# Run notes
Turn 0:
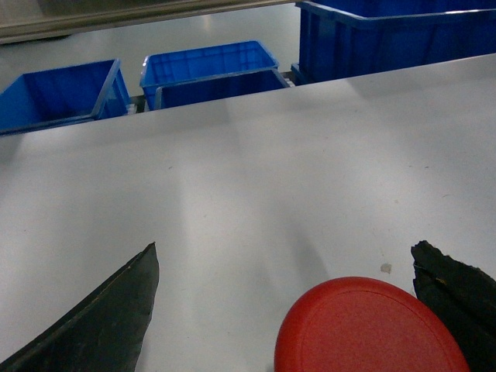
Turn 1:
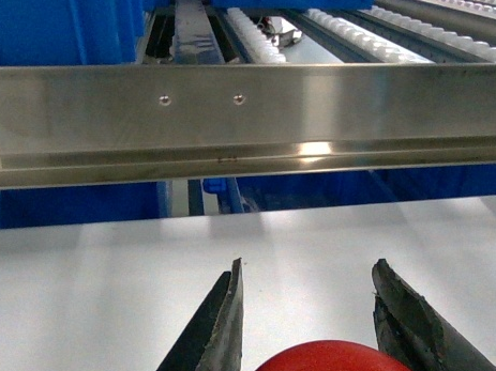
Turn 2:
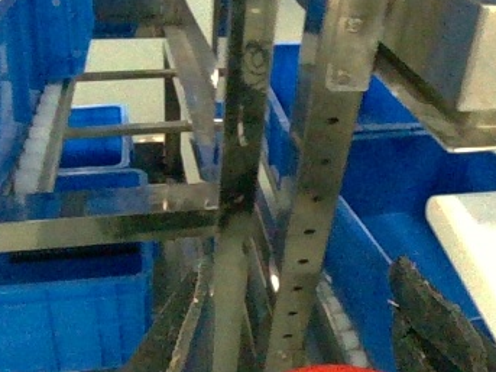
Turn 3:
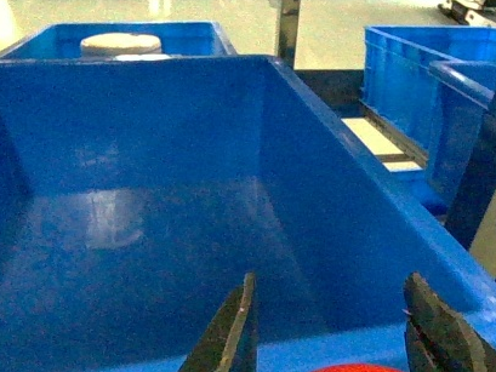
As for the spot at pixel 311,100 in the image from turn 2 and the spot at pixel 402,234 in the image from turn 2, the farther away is the spot at pixel 402,234 in the image from turn 2.
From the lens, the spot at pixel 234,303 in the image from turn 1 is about 82mm away.
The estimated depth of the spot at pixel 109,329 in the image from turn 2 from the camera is 828mm.
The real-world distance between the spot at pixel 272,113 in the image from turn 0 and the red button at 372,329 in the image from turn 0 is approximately 203mm.
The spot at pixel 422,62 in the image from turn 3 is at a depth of 781mm.
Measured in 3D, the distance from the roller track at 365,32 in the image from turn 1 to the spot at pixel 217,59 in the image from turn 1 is 347mm.
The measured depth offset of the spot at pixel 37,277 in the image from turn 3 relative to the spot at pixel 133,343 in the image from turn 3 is 69mm.
